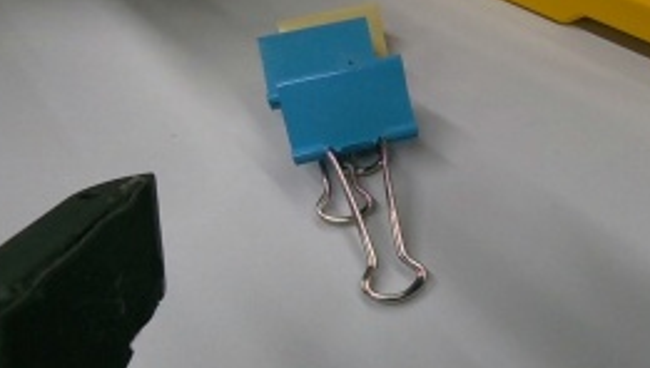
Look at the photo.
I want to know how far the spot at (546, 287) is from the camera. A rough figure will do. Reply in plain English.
6 inches.
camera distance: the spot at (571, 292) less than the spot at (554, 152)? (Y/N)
Y
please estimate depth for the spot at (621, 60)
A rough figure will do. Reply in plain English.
8 inches.
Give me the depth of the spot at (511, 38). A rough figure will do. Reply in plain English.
I'd say 9 inches.
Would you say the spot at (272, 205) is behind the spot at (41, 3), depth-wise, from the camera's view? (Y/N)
N
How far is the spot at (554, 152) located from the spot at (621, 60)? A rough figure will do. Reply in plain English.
It's about 2 inches.
